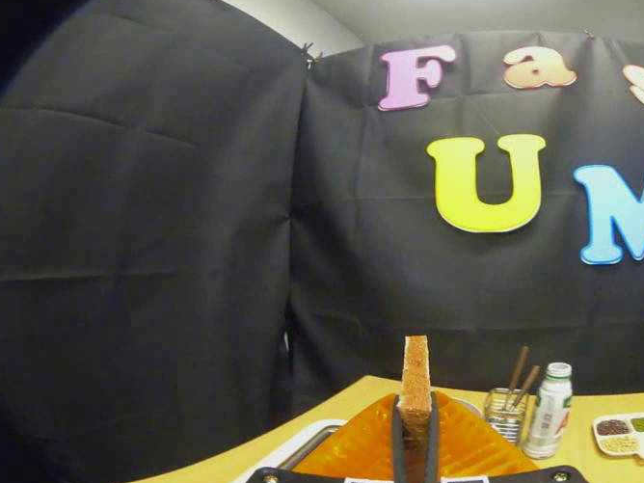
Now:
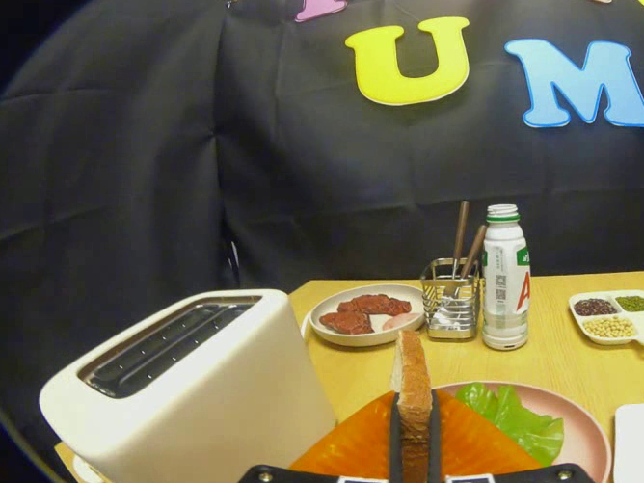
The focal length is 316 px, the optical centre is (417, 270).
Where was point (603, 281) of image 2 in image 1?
[625, 403]
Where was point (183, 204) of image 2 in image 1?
[254, 285]
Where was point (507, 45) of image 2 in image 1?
[576, 172]
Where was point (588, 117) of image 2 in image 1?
[638, 254]
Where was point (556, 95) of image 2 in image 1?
[613, 231]
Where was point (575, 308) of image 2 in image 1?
[597, 428]
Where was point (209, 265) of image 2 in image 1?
[271, 346]
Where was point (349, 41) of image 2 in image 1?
[431, 149]
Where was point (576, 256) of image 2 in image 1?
[608, 376]
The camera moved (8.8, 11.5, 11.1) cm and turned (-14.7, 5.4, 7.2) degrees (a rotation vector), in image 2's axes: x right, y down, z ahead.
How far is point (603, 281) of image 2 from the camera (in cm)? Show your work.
In image 1: (625, 403)
Lens distortion: too large to triangulate
Depth ≈ 55.8 cm
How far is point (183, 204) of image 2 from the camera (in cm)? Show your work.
In image 1: (254, 285)
Lens distortion: too large to triangulate
Depth ≈ 70.5 cm
